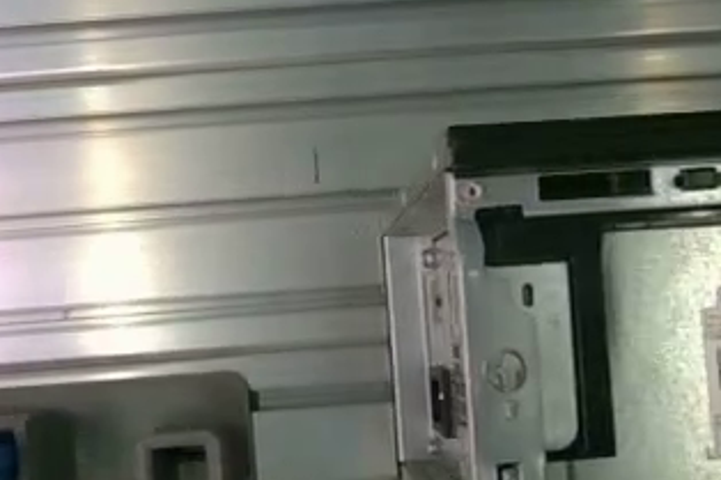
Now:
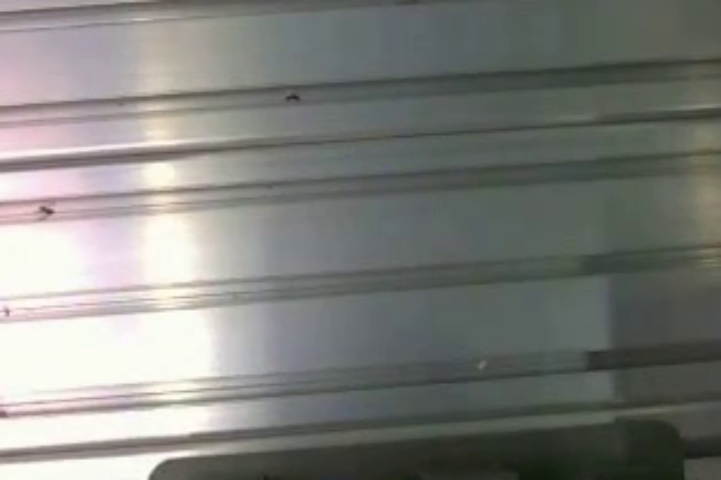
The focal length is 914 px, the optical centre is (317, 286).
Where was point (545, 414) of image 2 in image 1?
[119, 364]
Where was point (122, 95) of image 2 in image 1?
out of view
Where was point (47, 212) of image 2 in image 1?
out of view
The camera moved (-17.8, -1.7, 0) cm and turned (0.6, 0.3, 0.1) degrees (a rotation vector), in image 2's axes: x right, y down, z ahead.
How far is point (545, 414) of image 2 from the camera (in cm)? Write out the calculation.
Match in image 1: (119, 364)
Lens distortion: small
With the camera's turn undone = (119, 364) rotated by (-0.6, -0.3, -0.1) degrees = (114, 374)
Parallax in x = 114 - 545 = -431 px
Pixels from centre = 114 - 317 = -203 px
Depth = (focal length * move right - pixels from centre * move ahead) / parallax = (914 * (-17.8) - (-203) * 0) / (-431) = (-16269.2 - 0) / (-431) = -16269.2 / (-431) = 37.7 cm
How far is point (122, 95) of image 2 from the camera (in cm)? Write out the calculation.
Match in image 1: out of view, so can't triangulate
Depth by eye ≈ 37.9 cm
